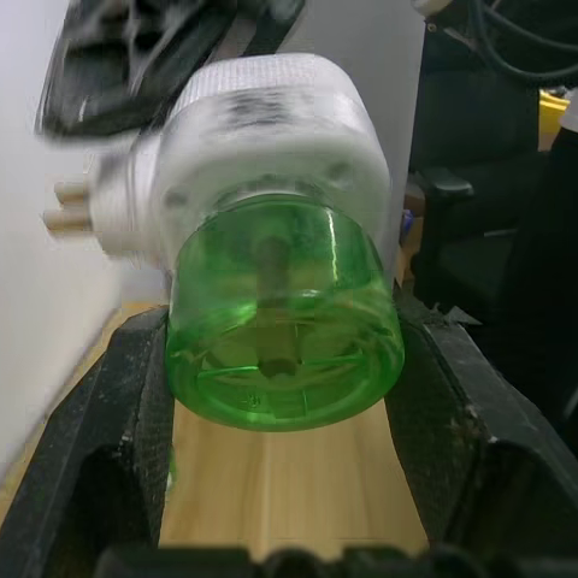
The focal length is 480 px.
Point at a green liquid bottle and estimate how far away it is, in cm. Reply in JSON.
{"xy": [283, 334], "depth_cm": 7.3}
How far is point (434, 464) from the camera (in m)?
0.07
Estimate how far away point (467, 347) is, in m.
0.07
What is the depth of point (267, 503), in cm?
30.5
